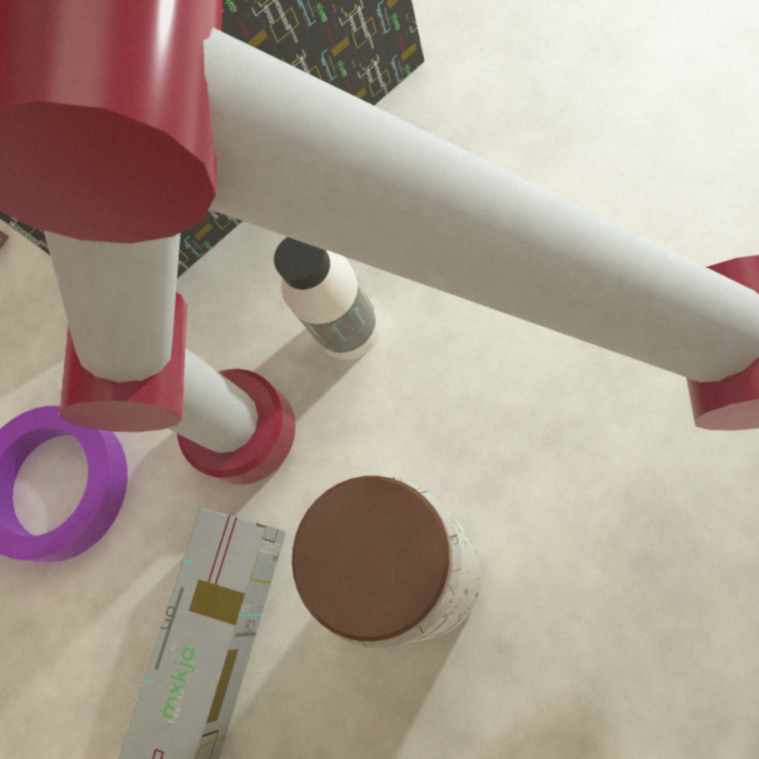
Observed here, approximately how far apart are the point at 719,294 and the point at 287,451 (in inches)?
11.78

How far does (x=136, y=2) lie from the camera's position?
6.24 inches

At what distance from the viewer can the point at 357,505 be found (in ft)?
1.09

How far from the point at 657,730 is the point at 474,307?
0.28 metres

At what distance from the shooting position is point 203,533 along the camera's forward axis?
1.489 ft

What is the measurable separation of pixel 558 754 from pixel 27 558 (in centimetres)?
35.8

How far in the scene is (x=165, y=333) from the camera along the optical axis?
0.31 m

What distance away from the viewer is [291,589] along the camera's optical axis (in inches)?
18.57

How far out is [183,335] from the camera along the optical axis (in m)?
0.37

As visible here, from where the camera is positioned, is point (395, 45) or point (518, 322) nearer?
point (518, 322)

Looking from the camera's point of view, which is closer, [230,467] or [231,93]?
[231,93]

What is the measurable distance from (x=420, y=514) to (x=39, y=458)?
345mm

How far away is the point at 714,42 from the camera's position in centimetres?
52.7

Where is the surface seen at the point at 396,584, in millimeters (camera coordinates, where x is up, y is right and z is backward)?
(-89, 7, -318)

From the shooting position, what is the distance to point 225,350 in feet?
1.75

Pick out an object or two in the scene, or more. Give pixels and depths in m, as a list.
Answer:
- bottle (327, 298): 0.430 m

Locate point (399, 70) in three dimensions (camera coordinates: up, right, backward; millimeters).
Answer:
(237, 15, -563)

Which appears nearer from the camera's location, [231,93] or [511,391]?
[231,93]
